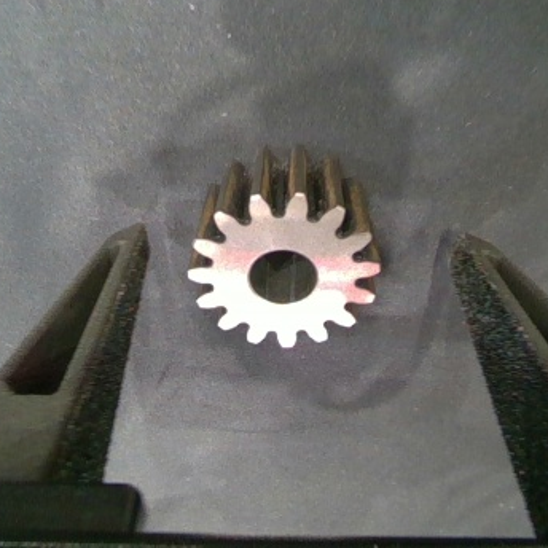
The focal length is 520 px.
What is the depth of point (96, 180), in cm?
12.9
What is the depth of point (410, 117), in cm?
11.6
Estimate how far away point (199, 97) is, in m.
0.116
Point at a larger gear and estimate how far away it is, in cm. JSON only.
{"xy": [276, 227], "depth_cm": 10.2}
